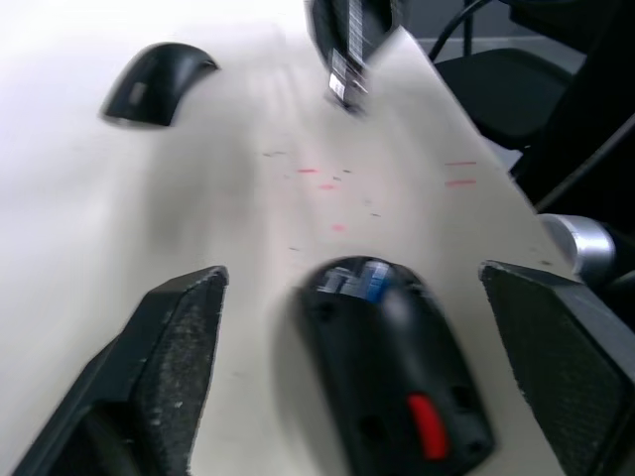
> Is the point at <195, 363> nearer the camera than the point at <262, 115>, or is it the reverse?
The point at <195, 363> is nearer the lens.
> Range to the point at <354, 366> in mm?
The point at <354, 366> sits about 145mm away.
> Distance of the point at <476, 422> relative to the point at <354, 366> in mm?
They're about 46mm apart.
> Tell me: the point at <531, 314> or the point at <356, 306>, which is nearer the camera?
That would be the point at <531, 314>.
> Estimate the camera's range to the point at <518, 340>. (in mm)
Depth: 86mm.
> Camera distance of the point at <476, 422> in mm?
Looks like 135mm.
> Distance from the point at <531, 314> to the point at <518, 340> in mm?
9mm
